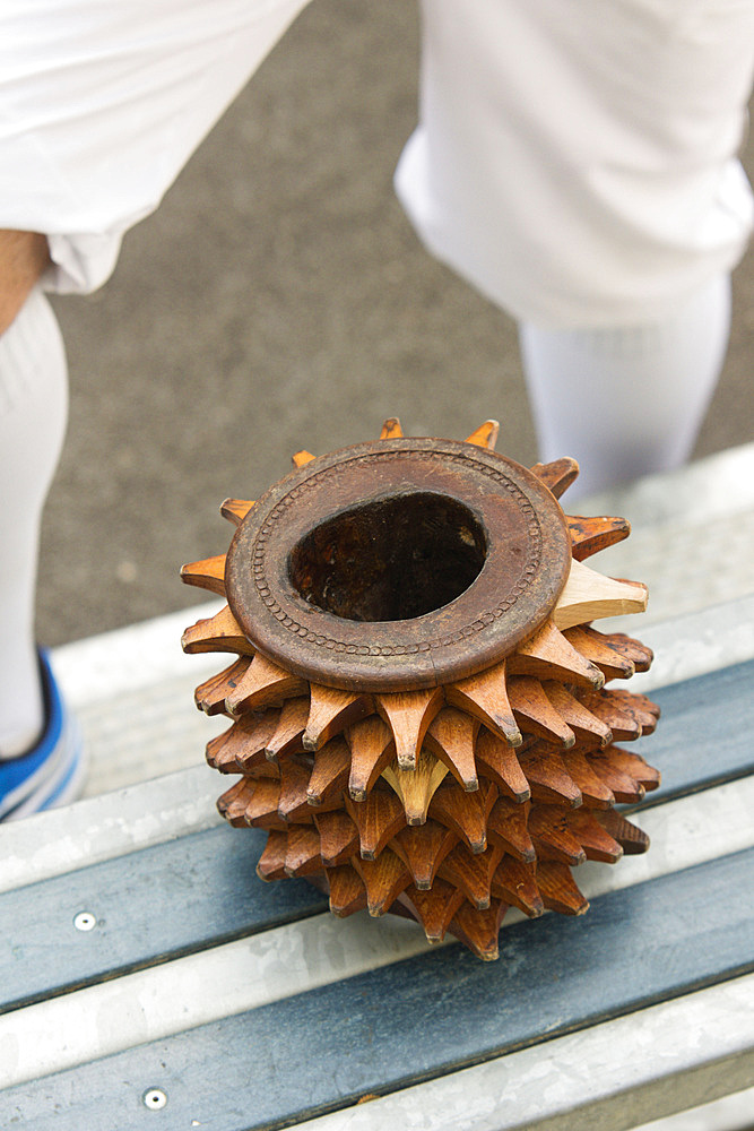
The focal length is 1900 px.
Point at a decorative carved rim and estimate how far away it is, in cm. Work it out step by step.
Location: (435, 631)
Edge pixels: (228, 594), (568, 540)
Size in the image = √((568 − 228)² + (594 − 540)²) = 344 px
Real size ≈ 13.4 cm
Distance = focal length × real size / size in the image = 1900 × 13.4 / 344 = 74.0 cm
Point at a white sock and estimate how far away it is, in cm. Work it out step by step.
Location: (627, 388)
Edge pixels: (539, 440), (729, 327)
Size in the image = √((729 − 539)² + (440 − 327)²) = 221 px
Real size ≈ 14.1 cm
Distance = focal length × real size / size in the image = 1900 × 14.1 / 221 = 121.2 cm
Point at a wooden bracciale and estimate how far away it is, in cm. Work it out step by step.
Location: (426, 681)
Edge pixels: (345, 450), (494, 957)
Size in the image = √((494 − 345)² + (957 − 450)²) = 528 px
Real size ≈ 20.8 cm
Distance = focal length × real size / size in the image = 1900 × 20.8 / 528 = 74.8 cm
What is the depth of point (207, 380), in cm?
158.9
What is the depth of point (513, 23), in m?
0.990
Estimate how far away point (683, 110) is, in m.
1.015
